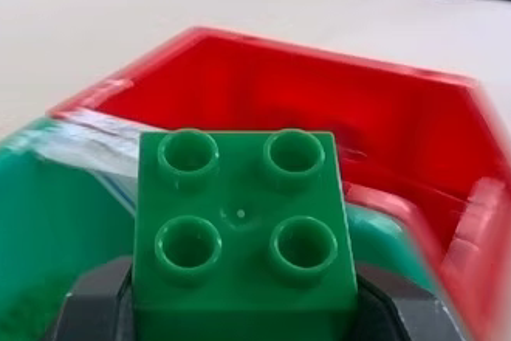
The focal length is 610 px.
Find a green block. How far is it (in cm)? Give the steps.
Location: (243, 273)
Edge pixels: (135, 243), (349, 243)
Size in the image = 349 − 135 = 214 px
True size ≈ 3.2 cm
Distance from the camera = focal length × true size / size in the image = 610 × 3.2 / 214 = 9.1 cm
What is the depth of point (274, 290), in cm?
8.8
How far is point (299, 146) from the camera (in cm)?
10.1
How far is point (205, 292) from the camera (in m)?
0.088
